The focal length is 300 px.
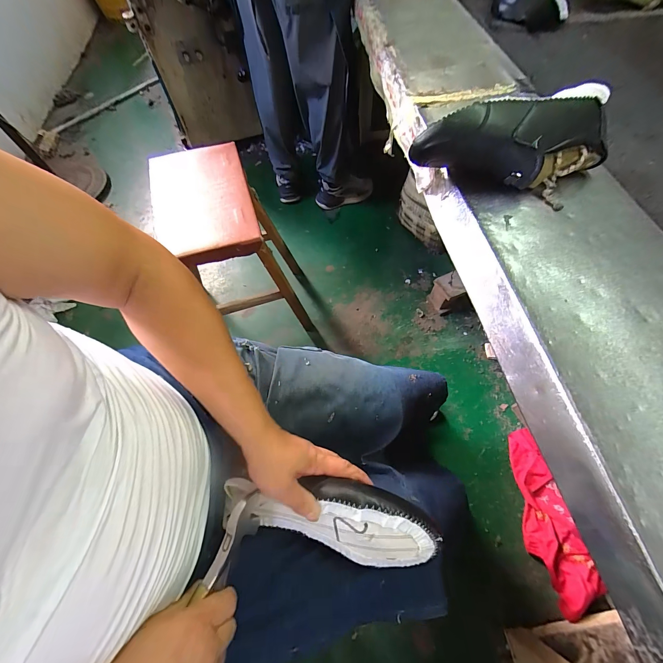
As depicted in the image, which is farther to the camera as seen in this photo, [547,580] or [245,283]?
[245,283]

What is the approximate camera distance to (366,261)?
1.274 meters

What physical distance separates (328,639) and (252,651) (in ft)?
0.266

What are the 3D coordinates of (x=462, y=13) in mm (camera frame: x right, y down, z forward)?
(312, -756, 708)

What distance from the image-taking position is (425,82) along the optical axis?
1.888 ft

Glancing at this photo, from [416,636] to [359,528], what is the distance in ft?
2.104

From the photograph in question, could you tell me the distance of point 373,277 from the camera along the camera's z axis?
122.9 cm

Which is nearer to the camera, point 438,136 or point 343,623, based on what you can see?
point 343,623

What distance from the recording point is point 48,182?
0.220 metres

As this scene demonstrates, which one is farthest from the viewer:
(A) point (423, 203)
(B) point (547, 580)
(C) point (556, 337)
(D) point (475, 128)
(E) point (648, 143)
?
(A) point (423, 203)

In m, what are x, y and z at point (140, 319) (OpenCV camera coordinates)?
(-0.189, -0.012, 0.295)

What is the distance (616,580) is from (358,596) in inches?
9.53

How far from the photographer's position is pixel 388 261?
4.143 ft

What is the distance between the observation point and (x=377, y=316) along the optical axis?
1.117 m

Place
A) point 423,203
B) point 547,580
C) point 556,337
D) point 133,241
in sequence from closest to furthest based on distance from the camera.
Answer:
point 133,241 → point 556,337 → point 547,580 → point 423,203

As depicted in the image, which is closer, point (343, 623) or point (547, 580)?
point (343, 623)

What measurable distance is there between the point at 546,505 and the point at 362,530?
0.785 m

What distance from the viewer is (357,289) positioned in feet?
3.809

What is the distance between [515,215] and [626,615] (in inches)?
16.30

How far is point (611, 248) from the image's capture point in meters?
0.365

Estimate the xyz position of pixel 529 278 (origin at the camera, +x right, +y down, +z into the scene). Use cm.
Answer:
(23.2, -6.2, 34.9)

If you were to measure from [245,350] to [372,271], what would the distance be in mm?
896

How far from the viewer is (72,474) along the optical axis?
0.212 metres
